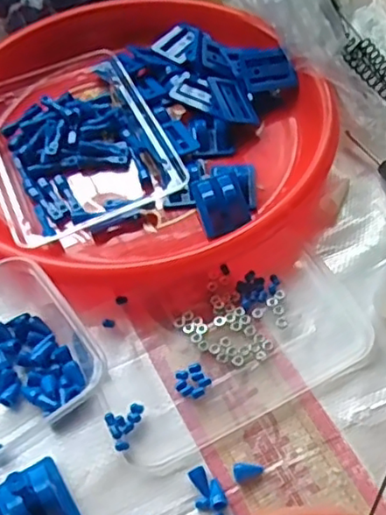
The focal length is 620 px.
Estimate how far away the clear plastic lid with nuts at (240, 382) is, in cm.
39.0
